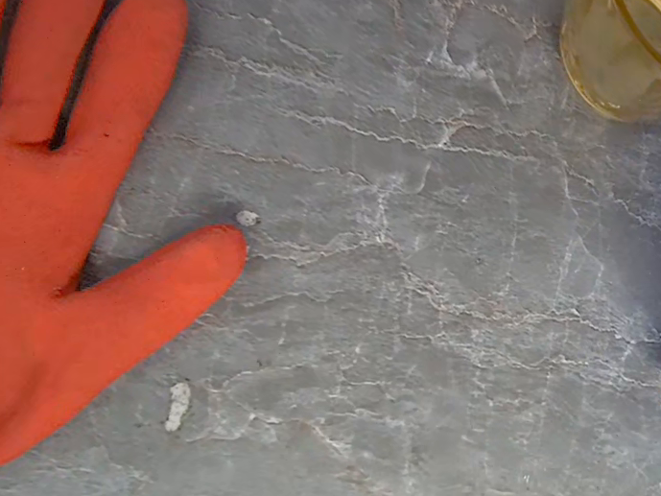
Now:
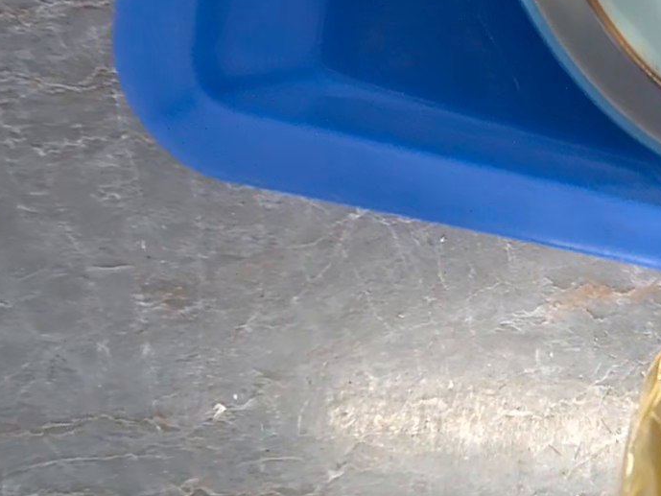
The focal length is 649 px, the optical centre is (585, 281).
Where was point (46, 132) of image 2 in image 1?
[498, 391]
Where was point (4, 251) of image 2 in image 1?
[439, 466]
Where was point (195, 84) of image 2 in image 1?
out of view
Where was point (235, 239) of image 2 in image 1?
[584, 486]
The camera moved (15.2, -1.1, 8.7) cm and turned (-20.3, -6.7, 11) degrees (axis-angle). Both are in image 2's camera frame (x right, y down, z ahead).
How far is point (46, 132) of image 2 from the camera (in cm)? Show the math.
Match in image 1: (498, 391)
Lens distortion: small, but non-square pixels can throw off triangulation
Depth by eye ~ 18.8 cm
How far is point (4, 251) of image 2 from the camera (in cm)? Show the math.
Match in image 1: (439, 466)
Lens distortion: small, but non-square pixels can throw off triangulation
Depth by eye ~ 19.4 cm
